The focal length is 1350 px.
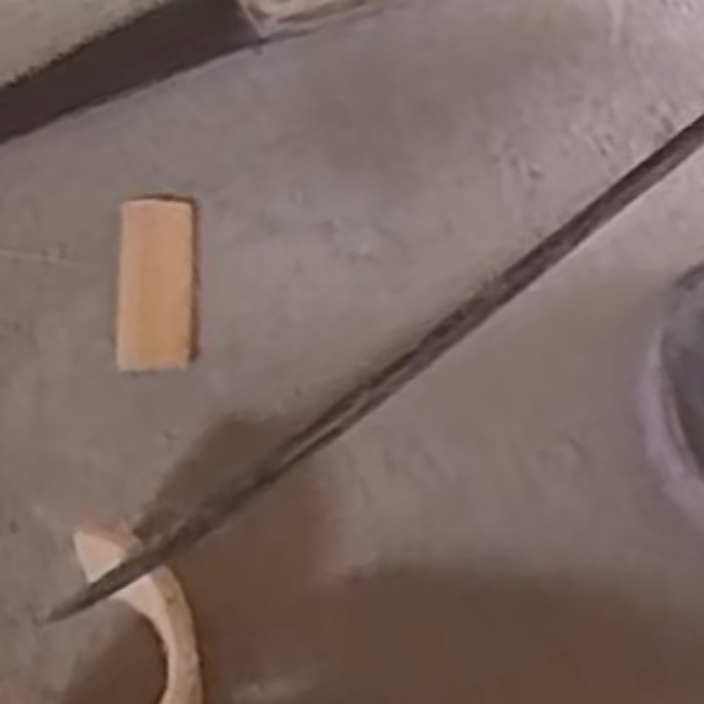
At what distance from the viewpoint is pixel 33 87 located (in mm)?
494

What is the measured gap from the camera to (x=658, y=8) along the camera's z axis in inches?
21.27

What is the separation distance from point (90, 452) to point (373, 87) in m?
0.173

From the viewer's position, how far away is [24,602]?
1.402 feet

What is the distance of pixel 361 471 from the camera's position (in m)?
0.454

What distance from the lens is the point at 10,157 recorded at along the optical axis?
483 millimetres

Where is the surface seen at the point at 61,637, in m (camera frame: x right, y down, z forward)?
(-0.090, 0.087, 0.422)

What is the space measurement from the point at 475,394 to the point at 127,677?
14.5 cm

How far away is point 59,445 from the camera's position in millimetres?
447

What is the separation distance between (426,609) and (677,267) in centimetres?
15.5

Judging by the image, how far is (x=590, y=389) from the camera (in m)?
0.465

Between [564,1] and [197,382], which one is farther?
[564,1]

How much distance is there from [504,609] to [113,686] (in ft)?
0.409

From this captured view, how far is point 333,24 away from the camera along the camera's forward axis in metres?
0.510

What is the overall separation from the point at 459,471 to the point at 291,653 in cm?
8.1

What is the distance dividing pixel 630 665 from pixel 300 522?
4.32 inches

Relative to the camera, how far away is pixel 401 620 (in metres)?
0.442

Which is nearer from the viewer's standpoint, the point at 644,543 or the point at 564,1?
the point at 644,543

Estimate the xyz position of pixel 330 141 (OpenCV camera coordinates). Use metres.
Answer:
(-0.008, -0.078, 0.496)

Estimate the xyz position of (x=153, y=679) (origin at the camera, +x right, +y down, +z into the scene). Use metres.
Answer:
(-0.060, 0.097, 0.415)
